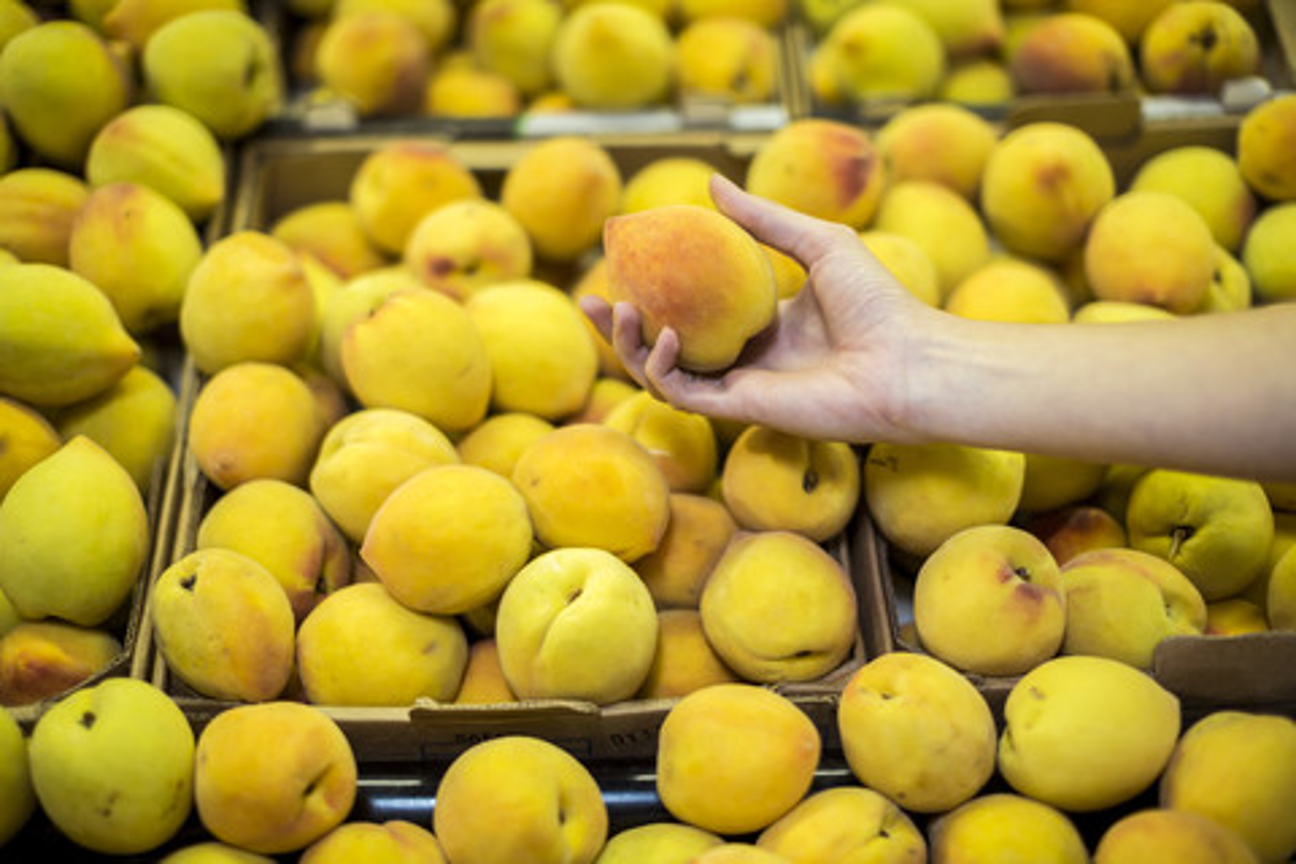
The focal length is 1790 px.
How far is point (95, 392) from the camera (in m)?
0.890
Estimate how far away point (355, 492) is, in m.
0.825
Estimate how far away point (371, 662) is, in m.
0.784
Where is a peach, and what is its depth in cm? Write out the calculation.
Position in the image: (1086, 733)
Edges: (1000, 749), (1178, 716)
Size in the image = sqrt((1178 - 1000)^2 + (749 - 716)^2) = 181 px
True size: about 7.4 cm
Distance from the camera = focal length * true size / size in the image = 1790 * 7.4 / 181 = 73.2 cm
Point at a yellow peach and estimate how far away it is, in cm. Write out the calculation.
Position in the image: (679, 276)
Edges: (608, 220), (760, 330)
Size in the image = sqrt((760 - 608)^2 + (330 - 220)^2) = 188 px
True size: about 8.3 cm
Distance from the camera = focal length * true size / size in the image = 1790 * 8.3 / 188 = 79.0 cm
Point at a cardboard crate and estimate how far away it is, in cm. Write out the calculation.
Position in the image: (430, 722)
Edges: (349, 139), (576, 754)
Size in the image = sqrt((576 - 349)^2 + (754 - 139)^2) = 656 px
True size: about 28.7 cm
Distance from the camera = focal length * true size / size in the image = 1790 * 28.7 / 656 = 78.3 cm
